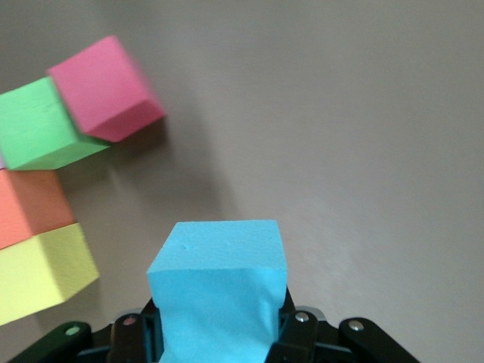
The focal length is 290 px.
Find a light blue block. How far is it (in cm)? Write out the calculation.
Pixel: (217, 275)
Edges: (151, 291), (285, 291)
Size in pixels = 285 - 151 = 134 px
Actual size ≈ 5.5 cm
Distance from the camera = focal length · actual size / size in pixels = 290 · 5.5 / 134 = 11.9 cm
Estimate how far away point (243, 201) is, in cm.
29.0
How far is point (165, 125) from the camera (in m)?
0.29
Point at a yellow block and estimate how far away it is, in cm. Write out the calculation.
Pixel: (48, 268)
Edges: (27, 240), (52, 306)
Size in pixels = √((52 - 27)² + (306 - 240)²) = 71 px
Actual size ≈ 5.6 cm
Distance from the camera = focal length · actual size / size in pixels = 290 · 5.6 / 71 = 22.9 cm
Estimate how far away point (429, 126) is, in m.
0.29
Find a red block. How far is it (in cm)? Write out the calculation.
Pixel: (111, 102)
Edges: (82, 51), (129, 134)
Size in pixels = √((129 - 82)² + (134 - 51)²) = 95 px
Actual size ≈ 7.8 cm
Distance from the camera = focal length · actual size / size in pixels = 290 · 7.8 / 95 = 23.8 cm
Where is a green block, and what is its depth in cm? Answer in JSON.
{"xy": [41, 138], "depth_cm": 22.6}
